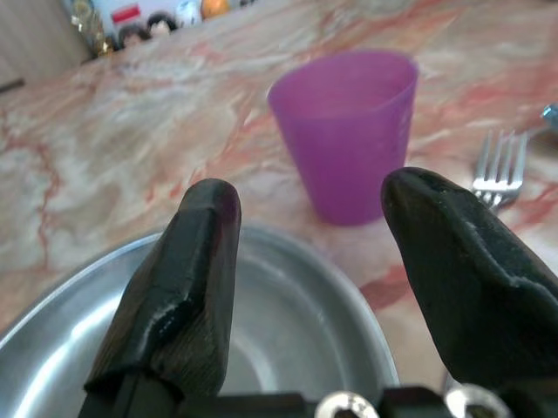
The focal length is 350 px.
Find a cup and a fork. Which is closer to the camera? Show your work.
Cup: pixel (345, 131), depth ≈ 14.7 cm
Fork: pixel (499, 170), depth ≈ 20.8 cm
Depths: 14.7 < 20.8
Answer: cup
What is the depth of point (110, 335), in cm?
6.4
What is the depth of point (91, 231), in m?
0.268
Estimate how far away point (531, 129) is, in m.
0.229
